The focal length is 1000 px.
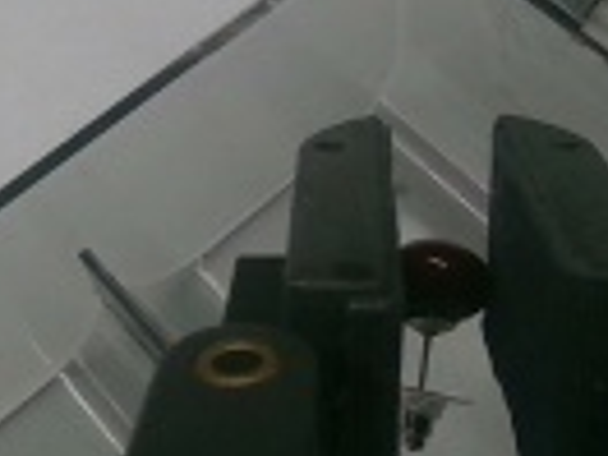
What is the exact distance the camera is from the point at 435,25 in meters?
0.149

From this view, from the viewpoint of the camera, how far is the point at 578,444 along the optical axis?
0.069 m

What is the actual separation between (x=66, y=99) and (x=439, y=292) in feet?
0.352

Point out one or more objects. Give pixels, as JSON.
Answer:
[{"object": "clear smoky box", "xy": [48, 209]}, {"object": "dark red stud earring", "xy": [444, 274]}]

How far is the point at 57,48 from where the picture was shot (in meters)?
0.182

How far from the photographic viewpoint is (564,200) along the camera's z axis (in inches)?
2.92

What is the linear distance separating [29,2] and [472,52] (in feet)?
0.288

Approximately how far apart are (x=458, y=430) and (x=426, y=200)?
38 mm

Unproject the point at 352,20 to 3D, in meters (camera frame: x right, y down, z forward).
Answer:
(0.007, -0.030, 0.143)

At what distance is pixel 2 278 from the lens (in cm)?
13.2

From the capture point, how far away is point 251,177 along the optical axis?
6.18 inches

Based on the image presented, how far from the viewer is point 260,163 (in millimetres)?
156

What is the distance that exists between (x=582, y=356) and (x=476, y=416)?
7.7 cm

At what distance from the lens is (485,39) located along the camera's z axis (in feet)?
0.461

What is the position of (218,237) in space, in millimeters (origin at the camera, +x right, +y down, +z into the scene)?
(-13, 1, 161)
